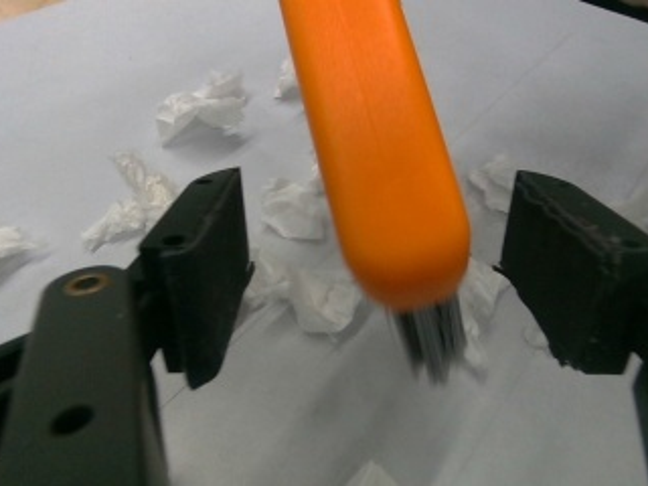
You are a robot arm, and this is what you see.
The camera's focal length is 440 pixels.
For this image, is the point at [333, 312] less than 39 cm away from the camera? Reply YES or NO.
YES
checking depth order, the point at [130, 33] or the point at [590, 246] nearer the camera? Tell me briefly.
I'd say the point at [590, 246].
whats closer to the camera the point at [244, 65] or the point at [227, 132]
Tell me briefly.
The point at [227, 132] is closest.
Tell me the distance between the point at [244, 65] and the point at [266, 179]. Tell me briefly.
About 10.5 cm apart.
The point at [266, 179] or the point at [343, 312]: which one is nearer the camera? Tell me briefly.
That's the point at [343, 312].
